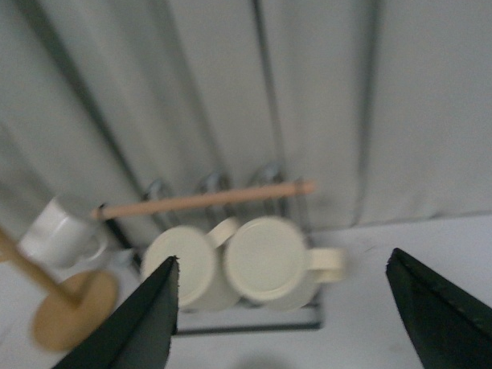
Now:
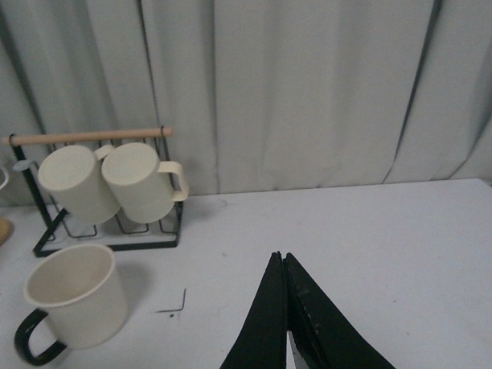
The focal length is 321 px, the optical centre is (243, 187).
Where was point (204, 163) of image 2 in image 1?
[342, 199]
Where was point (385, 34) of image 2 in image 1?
out of view
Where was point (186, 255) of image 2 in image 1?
[338, 346]
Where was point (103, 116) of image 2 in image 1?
[205, 157]
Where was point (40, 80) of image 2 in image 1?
[121, 125]
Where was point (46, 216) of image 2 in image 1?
hidden
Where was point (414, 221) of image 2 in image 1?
out of view
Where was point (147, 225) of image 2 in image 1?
hidden
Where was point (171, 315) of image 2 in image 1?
out of view
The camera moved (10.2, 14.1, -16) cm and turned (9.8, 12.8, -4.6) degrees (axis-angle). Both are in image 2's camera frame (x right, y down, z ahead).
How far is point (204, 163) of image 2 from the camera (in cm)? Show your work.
Match in image 1: (342, 199)
Lens distortion: small
Without the rotation = (342, 199) rotated by (-9.8, -12.8, 4.6) degrees = (265, 258)
Disparity in y = 258 - 163 = 95 px
Pixels from centre = 258 - 187 = 71 px
Depth = (focal length * move down - pixels from centre * move ahead) / disparity = (321 * 14.1 - 71 * (-16)) / 95 = (4526.1 - (-1136)) / 95 = 5662.1 / 95 = 59.6 cm
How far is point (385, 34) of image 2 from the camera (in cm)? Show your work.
Match in image 1: out of view, so can't triangulate
Depth by eye ≈ 48.2 cm
